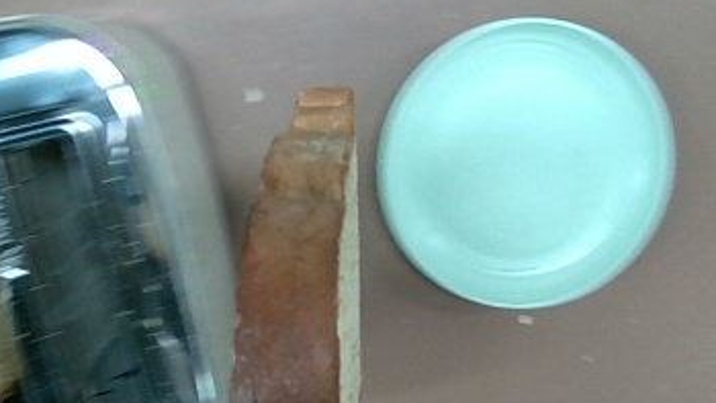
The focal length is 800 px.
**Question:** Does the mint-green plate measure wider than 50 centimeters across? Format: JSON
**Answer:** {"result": false}

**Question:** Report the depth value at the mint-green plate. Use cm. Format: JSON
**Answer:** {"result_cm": 55.1}

